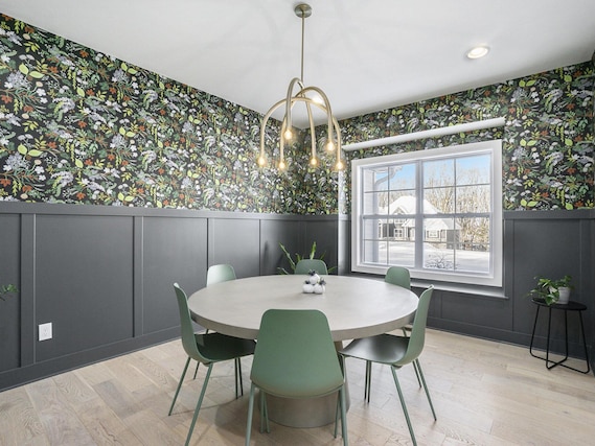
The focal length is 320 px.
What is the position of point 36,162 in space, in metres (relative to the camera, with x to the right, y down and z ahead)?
(-1.98, -0.46, 2.50)

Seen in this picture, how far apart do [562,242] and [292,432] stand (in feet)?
9.42

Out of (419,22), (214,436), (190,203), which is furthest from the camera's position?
(190,203)

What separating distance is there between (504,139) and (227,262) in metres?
3.30

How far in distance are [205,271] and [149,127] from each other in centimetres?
158

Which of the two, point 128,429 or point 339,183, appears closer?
point 128,429

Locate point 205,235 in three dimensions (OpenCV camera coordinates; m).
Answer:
(-1.02, 0.14, 3.61)

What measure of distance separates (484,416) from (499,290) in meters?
1.78

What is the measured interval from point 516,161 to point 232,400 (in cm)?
332

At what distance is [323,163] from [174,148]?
6.83ft

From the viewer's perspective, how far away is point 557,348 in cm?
283

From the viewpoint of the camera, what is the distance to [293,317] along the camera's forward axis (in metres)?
1.34

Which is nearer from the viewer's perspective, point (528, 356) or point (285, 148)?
point (528, 356)

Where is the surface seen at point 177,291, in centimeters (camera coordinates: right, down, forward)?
(-64, 37, 173)

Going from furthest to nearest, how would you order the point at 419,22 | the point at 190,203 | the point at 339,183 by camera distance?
the point at 339,183, the point at 190,203, the point at 419,22

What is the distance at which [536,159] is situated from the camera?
299 cm

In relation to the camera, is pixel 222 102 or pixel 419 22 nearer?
pixel 419 22

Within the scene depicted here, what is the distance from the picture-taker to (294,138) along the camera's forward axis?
4.85m

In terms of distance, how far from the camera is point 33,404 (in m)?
2.15

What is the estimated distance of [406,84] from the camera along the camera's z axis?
3.28 metres

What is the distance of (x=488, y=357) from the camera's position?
2.80m

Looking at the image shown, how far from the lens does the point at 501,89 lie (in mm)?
3182

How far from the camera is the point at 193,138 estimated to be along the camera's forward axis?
11.6ft
